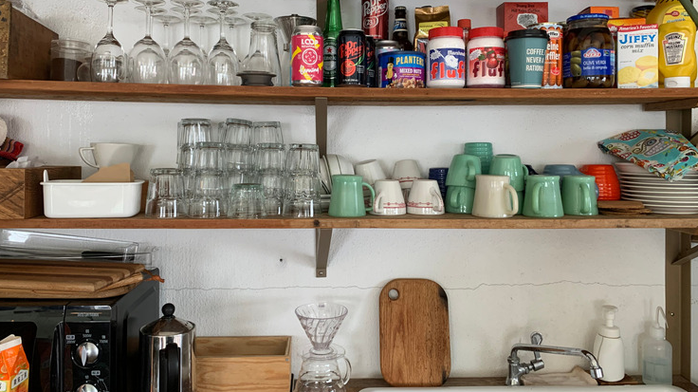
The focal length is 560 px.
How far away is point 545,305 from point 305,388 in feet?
2.75

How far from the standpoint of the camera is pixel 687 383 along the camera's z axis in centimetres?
179

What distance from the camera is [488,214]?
4.92 feet

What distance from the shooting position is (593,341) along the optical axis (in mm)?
1863

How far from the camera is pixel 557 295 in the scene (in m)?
1.86

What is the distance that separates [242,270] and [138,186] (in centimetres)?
45

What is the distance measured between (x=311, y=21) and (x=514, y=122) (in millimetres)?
724

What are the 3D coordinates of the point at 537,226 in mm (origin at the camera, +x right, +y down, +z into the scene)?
(494, 80, 1480)

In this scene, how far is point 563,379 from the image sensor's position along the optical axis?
5.86ft

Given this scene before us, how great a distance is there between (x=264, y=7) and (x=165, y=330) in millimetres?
1008

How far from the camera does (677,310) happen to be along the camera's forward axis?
1.85m

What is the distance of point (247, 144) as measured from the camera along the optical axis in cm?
164

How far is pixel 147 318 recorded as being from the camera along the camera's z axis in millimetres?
1624

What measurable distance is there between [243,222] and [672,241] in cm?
140

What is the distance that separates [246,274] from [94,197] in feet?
1.77

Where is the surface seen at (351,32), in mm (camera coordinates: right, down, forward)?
(6, -437, 1501)

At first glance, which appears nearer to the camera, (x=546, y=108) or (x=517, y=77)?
(x=517, y=77)

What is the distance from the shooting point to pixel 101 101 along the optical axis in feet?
5.61

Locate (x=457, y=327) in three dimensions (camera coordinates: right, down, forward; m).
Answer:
(0.35, 0.43, 1.84)

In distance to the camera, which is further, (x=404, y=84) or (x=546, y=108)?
(x=546, y=108)
